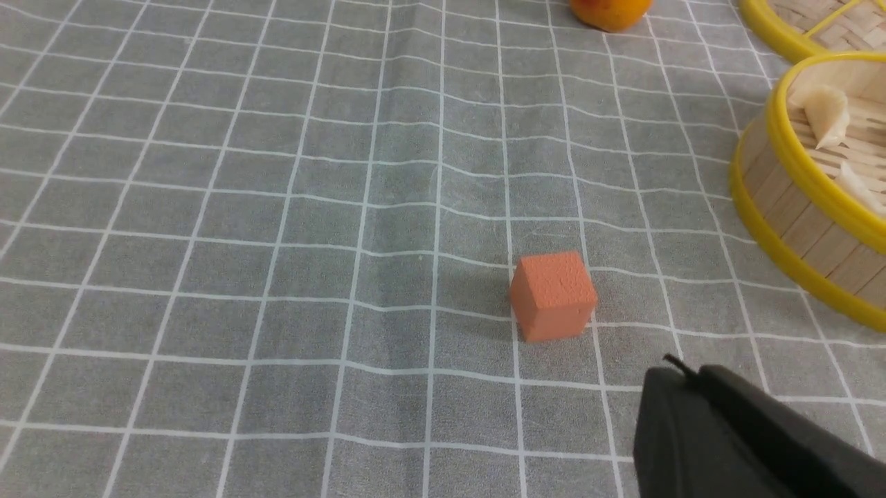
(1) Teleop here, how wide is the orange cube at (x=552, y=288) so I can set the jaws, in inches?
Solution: Approx. 1.9 inches
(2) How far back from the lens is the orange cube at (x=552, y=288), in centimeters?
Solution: Approx. 34.1 centimeters
